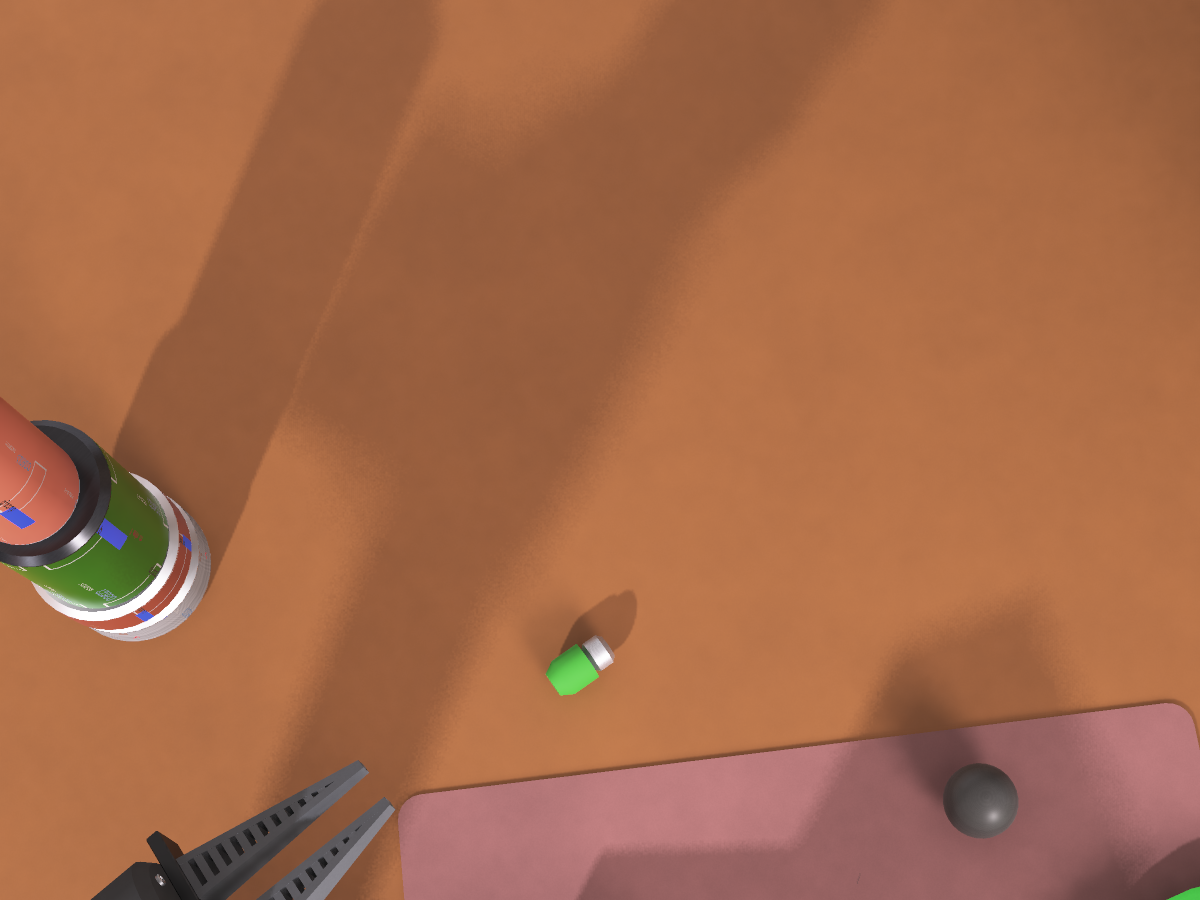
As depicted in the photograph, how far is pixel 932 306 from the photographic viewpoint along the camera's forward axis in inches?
41.47

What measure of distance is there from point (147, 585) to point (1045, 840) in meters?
0.51

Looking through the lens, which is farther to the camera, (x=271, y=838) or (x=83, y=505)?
(x=83, y=505)

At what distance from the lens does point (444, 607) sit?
1.01m

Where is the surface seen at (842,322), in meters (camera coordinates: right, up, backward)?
(0.145, 0.076, -1.053)

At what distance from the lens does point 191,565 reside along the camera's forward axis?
993 millimetres

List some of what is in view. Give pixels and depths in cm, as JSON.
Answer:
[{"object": "ball", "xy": [980, 800], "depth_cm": 93.0}, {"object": "plug", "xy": [579, 665], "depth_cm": 97.9}]

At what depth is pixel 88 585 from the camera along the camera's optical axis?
0.90 m

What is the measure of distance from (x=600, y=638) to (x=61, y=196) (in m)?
0.44

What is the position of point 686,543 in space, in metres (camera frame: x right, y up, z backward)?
(0.050, -0.054, -1.019)

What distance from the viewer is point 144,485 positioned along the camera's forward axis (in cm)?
97.0

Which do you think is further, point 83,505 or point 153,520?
point 153,520

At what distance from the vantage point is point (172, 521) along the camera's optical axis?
0.96 m

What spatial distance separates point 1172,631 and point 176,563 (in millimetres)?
555

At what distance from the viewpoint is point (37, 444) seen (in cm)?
79.6

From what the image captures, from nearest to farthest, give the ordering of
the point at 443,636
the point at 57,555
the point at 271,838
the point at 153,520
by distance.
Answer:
the point at 271,838, the point at 57,555, the point at 153,520, the point at 443,636

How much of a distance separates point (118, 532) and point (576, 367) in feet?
0.98

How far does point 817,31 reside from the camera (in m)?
1.11
